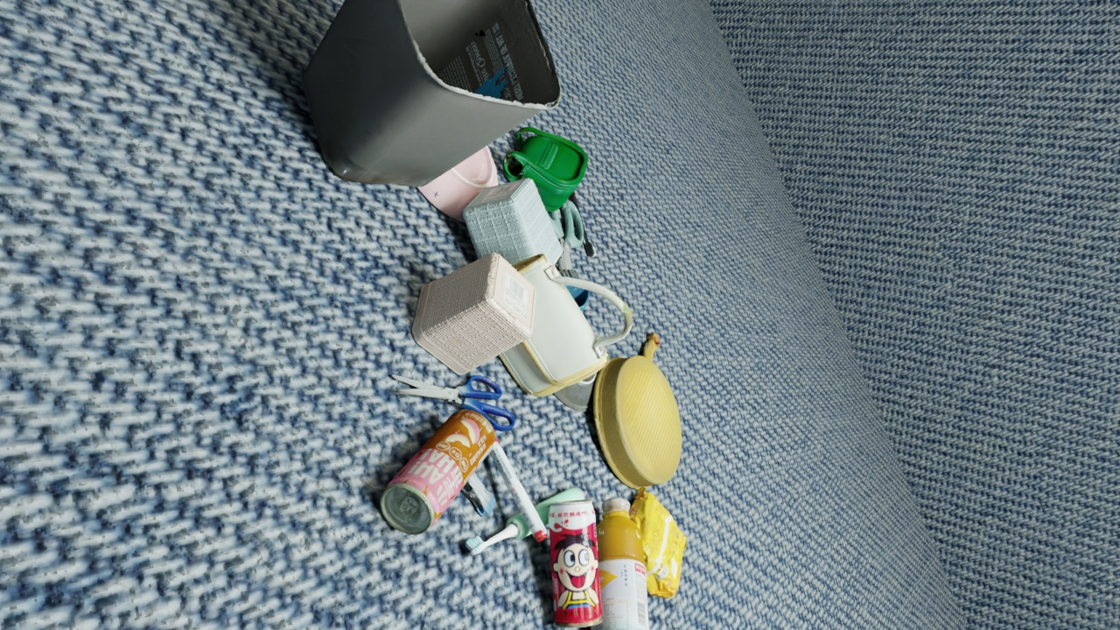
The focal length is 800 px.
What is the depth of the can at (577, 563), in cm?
89.9
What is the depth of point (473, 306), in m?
0.866
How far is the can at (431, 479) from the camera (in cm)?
80.0
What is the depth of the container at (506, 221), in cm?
103.6
